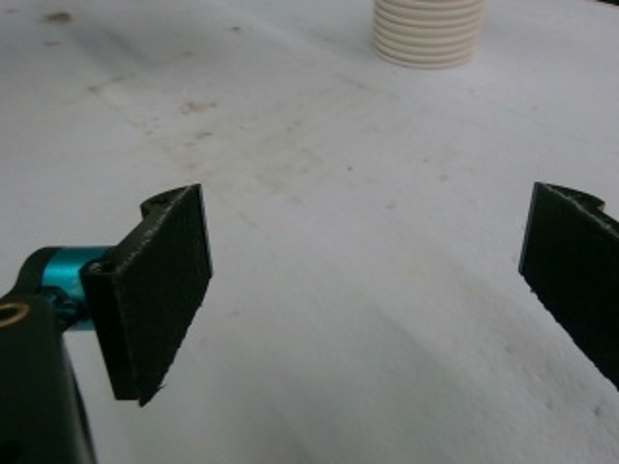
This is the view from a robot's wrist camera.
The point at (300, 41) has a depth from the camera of 0.307 metres.
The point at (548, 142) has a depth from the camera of 0.209 metres.
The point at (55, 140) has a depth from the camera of 0.234 metres.
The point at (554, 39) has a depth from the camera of 0.291 metres.
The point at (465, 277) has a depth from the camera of 0.154 metres.
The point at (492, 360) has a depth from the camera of 0.131 metres.
